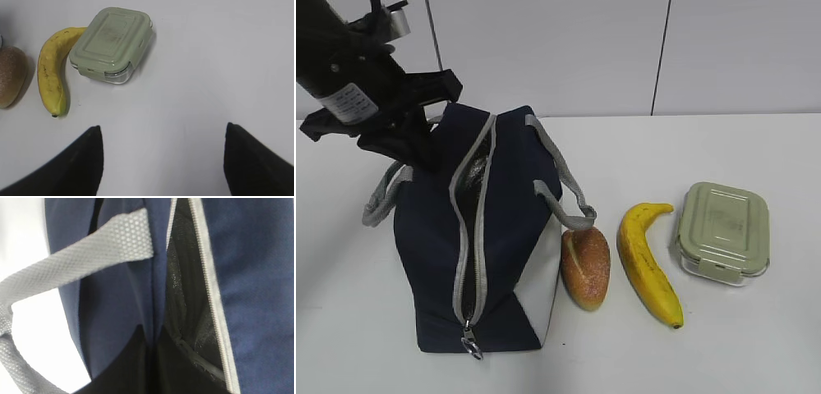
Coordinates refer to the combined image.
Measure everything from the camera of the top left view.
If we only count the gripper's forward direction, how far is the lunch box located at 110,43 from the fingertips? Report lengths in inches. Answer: 11.6 inches
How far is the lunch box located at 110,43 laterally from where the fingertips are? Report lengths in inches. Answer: Left by 3.0 inches
